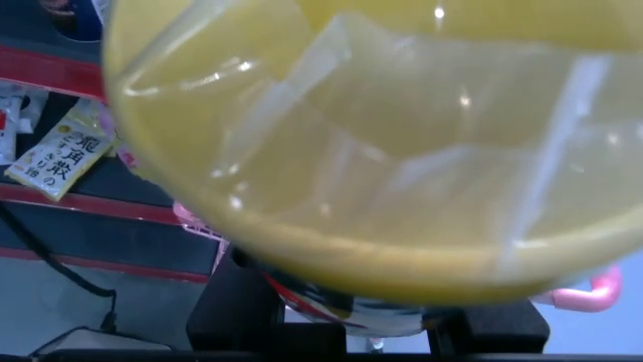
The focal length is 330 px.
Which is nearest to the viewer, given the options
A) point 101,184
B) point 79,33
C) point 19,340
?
point 79,33

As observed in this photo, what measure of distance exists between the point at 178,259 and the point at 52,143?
1.617 ft

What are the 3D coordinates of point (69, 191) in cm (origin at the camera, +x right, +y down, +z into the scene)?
(-52.4, 2.0, 69.3)

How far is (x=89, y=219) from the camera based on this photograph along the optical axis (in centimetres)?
104.1

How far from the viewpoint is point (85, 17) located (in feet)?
1.079

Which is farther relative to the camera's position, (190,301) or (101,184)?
(190,301)

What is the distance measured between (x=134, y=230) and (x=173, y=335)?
1.182ft

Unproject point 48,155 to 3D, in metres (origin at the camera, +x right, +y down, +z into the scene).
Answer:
(-0.565, -0.056, 0.690)

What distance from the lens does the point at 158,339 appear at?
1.049 m

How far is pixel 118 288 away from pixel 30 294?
0.244 meters

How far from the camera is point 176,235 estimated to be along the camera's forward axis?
1072 millimetres

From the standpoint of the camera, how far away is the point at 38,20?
358 mm

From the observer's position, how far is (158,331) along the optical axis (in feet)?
3.475

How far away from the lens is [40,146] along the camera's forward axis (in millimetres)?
695

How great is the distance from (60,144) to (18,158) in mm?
89

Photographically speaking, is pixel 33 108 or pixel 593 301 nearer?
pixel 593 301

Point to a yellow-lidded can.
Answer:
(372, 151)

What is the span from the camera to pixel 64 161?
0.691 meters
